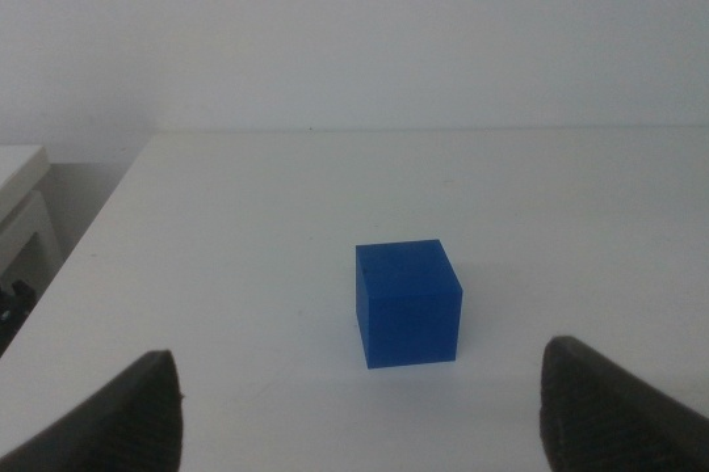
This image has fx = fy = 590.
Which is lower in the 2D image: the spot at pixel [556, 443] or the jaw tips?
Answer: the spot at pixel [556, 443]
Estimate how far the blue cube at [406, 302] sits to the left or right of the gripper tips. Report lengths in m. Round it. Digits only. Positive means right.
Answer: 0.03
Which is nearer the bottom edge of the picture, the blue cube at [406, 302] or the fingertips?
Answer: the fingertips
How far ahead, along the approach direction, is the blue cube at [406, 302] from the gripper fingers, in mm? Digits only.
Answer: 176
